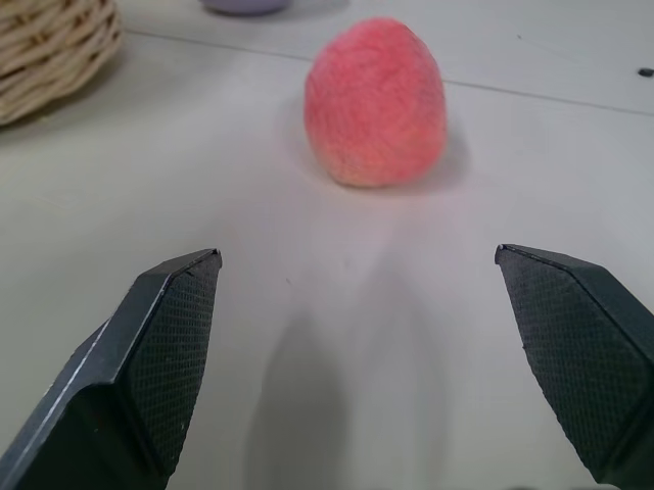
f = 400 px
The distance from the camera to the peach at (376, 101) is 6 in.
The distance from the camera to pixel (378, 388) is 5 in.
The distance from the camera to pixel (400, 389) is 5 in.
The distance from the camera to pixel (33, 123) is 8 in.
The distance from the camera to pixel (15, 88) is 7 in.
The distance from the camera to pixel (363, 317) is 5 in.
